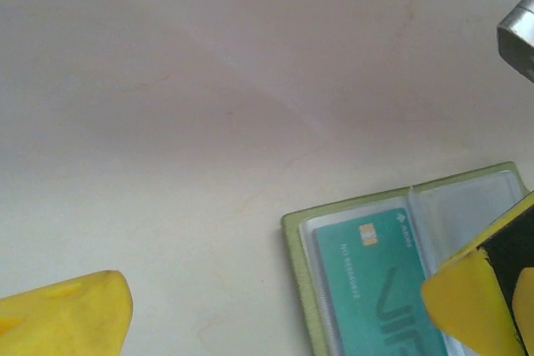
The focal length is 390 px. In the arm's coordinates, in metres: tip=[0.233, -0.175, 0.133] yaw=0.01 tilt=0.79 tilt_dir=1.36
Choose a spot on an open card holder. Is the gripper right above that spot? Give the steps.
Open card holder: at (462, 206)
Where the gripper would land: (271, 281)
Error right in the picture ≈ 0.112 m
Error up in the picture ≈ 0.042 m
Picture right, in the arm's axes = (cos(yaw), sin(yaw)) = (cos(0.01), sin(0.01)) = (1.000, 0.010)
Picture up, in the arm's axes = (-sin(yaw), cos(yaw)) = (-0.010, 1.000)
Move = error right × picture right + error up × picture up = 0.112 × (1.000, 0.010) + 0.042 × (-0.010, 1.000) = (0.112, 0.043) m
Goal = tip + move = (0.233, -0.175) + (0.112, 0.043) = (0.345, -0.132) m
Length of the move = √(0.112² + 0.043²) = 0.120 m
Lined up (within 0.02 m)? 0.120 ≥ 0.02, so no
